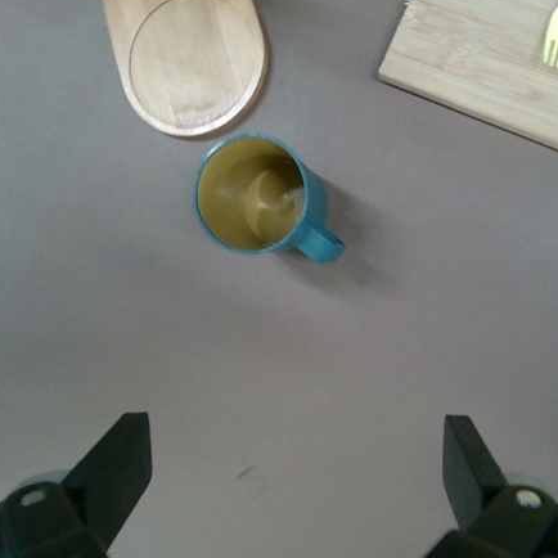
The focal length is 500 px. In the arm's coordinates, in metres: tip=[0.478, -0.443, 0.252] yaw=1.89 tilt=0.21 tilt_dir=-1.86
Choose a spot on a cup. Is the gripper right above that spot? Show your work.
Cup: pixel (260, 201)
Going straight down, the gripper lands at: (370, 337)
Gap right in the picture ≈ -0.093 m
Gap up in the picture ≈ 0.118 m
Picture right, in the arm's axes = (cos(yaw), sin(yaw)) = (cos(1.89), sin(1.89)) = (-0.314, 0.949)
Picture up, in the arm's axes = (-sin(yaw), cos(yaw)) = (-0.949, -0.314)
Move = gap right · picture right + gap up · picture up = -0.093 · (-0.314, 0.949) + 0.118 · (-0.949, -0.314) = (-0.083, -0.125) m
Target = tip + move = (0.478, -0.443) + (-0.083, -0.125) = (0.395, -0.568) m
Length of the move = √((-0.083)² + (-0.125)²) = 0.150 m
Lined up (within 0.02 m)? 0.150 ≥ 0.02, so no
